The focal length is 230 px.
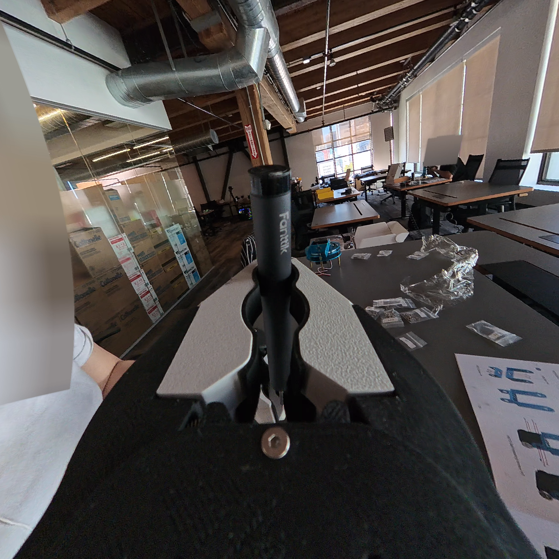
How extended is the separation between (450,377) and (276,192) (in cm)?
40.7

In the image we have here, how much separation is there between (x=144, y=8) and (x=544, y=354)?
14.588 feet

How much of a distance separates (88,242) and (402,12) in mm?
5633

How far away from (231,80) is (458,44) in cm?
535.1

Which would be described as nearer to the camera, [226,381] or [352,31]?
[226,381]

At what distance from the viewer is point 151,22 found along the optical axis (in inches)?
114.46

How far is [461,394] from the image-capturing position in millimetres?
324

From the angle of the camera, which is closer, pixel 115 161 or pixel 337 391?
pixel 337 391

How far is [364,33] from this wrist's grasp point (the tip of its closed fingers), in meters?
5.716

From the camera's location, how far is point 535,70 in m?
3.417

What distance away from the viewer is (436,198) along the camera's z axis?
2.721 metres

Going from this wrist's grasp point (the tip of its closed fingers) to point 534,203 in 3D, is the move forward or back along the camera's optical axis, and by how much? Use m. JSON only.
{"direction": "forward", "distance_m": 3.442}

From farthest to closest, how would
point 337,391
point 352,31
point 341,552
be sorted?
point 352,31, point 337,391, point 341,552

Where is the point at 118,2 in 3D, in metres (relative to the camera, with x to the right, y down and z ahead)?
(-1.751, -3.021, 2.558)

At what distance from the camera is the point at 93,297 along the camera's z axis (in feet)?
7.609

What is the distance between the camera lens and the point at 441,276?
0.560 m

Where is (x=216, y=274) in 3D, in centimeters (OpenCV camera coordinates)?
(-116.1, -9.4, 433.9)

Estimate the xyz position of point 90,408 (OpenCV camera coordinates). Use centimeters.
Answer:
(-25.9, 17.7, 32.2)

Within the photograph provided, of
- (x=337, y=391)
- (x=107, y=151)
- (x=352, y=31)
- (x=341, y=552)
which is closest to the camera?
(x=341, y=552)

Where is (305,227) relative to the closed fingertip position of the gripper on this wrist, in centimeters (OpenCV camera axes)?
(39.7, -78.8, 344.4)

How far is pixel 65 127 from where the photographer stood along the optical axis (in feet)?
7.792

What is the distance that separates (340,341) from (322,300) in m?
0.022

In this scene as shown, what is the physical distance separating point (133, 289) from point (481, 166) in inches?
265.26

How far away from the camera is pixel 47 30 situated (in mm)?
2130

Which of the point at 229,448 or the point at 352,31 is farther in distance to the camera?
the point at 352,31

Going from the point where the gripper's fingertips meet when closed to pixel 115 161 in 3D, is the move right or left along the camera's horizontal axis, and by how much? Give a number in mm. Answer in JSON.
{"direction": "left", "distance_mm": 2005}

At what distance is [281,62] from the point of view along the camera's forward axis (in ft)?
11.124
